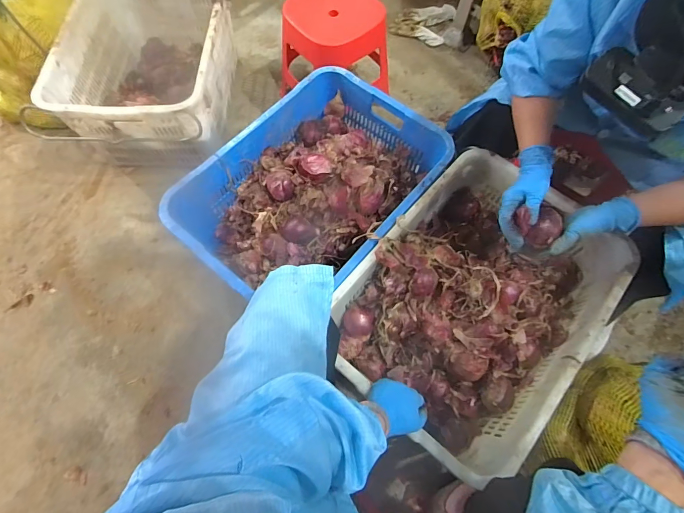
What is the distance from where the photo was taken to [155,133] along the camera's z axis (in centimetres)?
100.9

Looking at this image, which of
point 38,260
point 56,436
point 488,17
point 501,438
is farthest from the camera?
point 488,17

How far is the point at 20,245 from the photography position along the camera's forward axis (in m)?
1.094

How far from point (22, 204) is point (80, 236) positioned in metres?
0.246

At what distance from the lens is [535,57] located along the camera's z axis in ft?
2.092

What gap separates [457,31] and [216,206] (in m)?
1.165

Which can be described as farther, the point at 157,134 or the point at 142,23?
the point at 142,23

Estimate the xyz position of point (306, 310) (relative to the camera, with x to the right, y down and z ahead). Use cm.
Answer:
(-5.4, 8.3, 55.4)

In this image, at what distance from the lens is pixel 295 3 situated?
103.8 centimetres

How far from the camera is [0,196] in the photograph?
117.1 centimetres

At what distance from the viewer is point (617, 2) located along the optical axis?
493 mm

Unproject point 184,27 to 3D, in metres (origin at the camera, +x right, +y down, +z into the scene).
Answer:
(-0.574, -0.833, 1.327)

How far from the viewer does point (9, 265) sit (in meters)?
1.061

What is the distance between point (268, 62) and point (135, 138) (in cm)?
63.9

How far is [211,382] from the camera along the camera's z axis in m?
0.516

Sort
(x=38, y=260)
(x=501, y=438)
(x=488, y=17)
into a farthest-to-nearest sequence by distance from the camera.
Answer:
(x=488, y=17) → (x=38, y=260) → (x=501, y=438)

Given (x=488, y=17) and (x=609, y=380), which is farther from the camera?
(x=488, y=17)

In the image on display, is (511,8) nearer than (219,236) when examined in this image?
No

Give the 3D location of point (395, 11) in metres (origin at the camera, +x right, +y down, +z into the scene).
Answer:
(0.223, -1.008, 1.495)

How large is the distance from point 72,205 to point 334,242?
87.9cm

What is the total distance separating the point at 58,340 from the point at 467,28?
1.735 meters

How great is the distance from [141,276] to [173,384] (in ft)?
1.075

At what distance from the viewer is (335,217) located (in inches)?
35.42
